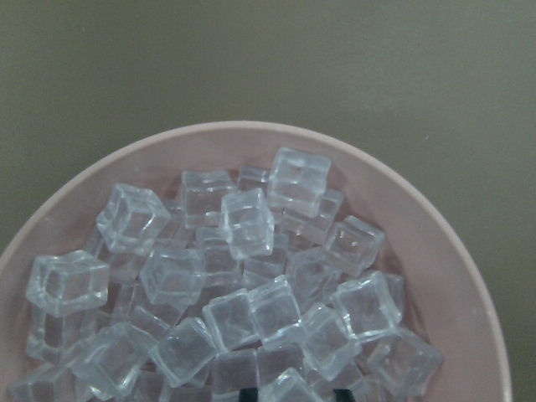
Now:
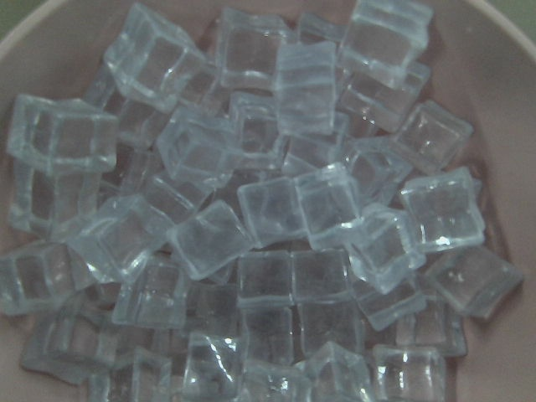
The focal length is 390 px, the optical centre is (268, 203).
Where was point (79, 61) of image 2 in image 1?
[81, 220]
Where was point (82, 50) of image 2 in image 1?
[83, 213]
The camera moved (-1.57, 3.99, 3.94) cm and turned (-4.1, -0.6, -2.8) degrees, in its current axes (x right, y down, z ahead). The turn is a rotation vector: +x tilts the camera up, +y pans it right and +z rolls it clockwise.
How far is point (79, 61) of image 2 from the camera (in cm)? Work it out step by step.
Match in image 1: (81, 220)
Lens distortion: small
Without the rotation = (81, 220) rotated by (4.1, 0.6, 2.8) degrees = (86, 183)
Disparity in y = 183 - 61 = 122 px
Pixels from centre = 183 - 203 = -20 px
Depth = (focal length * move down - pixels from centre * move ahead) / disparity = (390 * 3.99 - (-20) * 3.94) / 122 = (1556.1 - (-78.8)) / 122 = 1634.9 / 122 = 13.4 cm
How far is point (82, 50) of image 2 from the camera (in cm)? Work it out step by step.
Match in image 1: (83, 213)
Lens distortion: small
Without the rotation = (83, 213) rotated by (4.1, 0.6, 2.8) degrees = (88, 176)
Disparity in y = 176 - 50 = 126 px
Pixels from centre = 176 - 203 = -27 px
Depth = (focal length * move down - pixels from centre * move ahead) / disparity = (390 * 3.99 - (-27) * 3.94) / 126 = (1556.1 - (-106.38)) / 126 = 1662.48 / 126 = 13.2 cm
